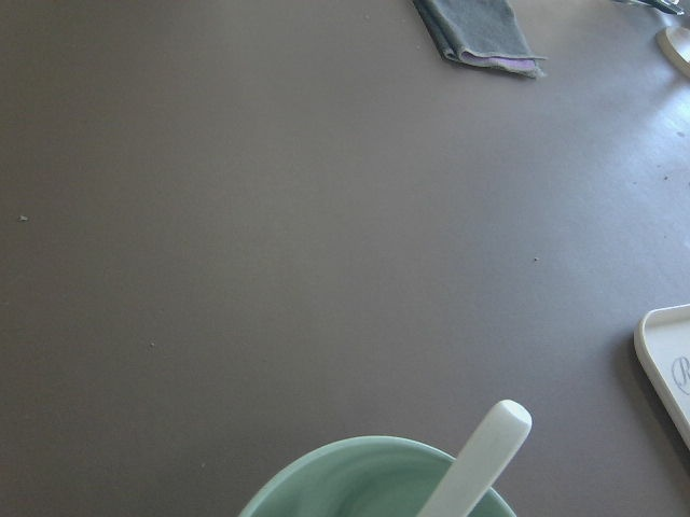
Which is the more faraway one, the point at (74,484) or the point at (304,235)? -> point at (304,235)
what is distance between the point at (74,484) and the point at (328,306)
In cm, please. Number only. -> 14.9
Can you estimate how far the point at (152,359) is from the point at (304,235), in cm? Number only. -> 11.8
please estimate depth for the point at (343,473)
In cm, please. Number only. -> 20.6
